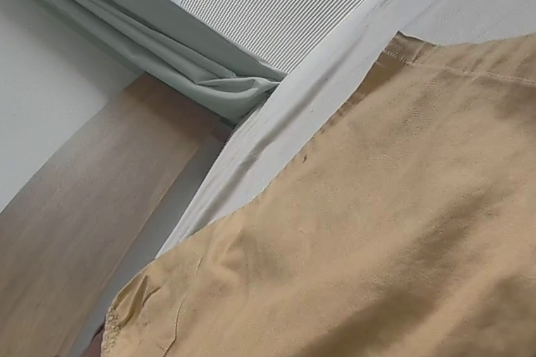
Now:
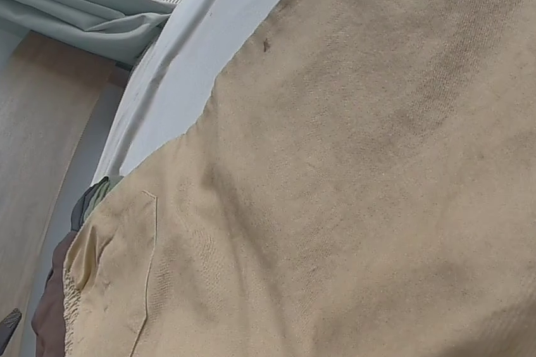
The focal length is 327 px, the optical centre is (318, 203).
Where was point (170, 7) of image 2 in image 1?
[279, 76]
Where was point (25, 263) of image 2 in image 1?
[87, 294]
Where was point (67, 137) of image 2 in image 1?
[159, 181]
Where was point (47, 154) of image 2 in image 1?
[136, 194]
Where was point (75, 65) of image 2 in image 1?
[182, 113]
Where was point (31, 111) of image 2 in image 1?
[131, 149]
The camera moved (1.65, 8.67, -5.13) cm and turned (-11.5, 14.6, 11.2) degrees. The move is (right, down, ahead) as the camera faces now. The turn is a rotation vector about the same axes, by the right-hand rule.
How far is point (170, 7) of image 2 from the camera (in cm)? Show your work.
In image 1: (279, 76)
Lens distortion: too large to triangulate
Estimated depth ≈ 102.5 cm
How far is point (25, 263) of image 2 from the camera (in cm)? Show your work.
In image 1: (87, 294)
Lens distortion: too large to triangulate
Estimated depth ≈ 70.8 cm
